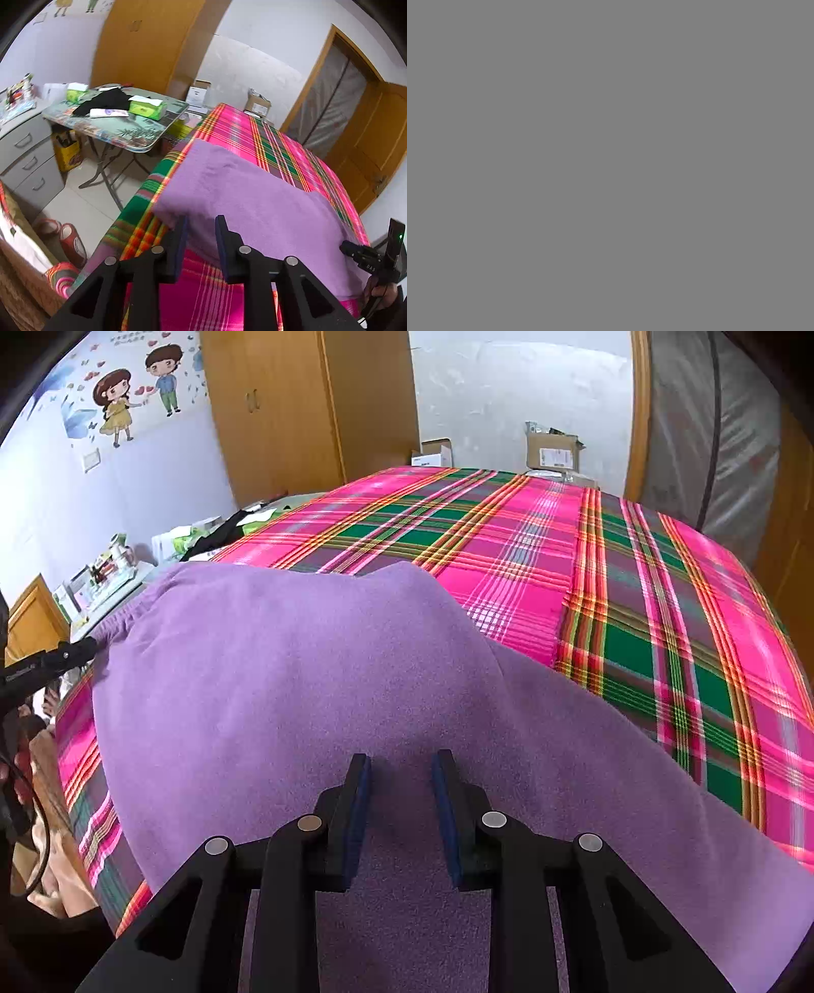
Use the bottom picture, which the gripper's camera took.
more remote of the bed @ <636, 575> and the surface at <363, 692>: the bed @ <636, 575>
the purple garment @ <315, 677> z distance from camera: 15 centimeters
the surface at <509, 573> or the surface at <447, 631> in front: the surface at <447, 631>
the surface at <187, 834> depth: 10 centimeters
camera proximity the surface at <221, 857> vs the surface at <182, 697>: the surface at <221, 857>
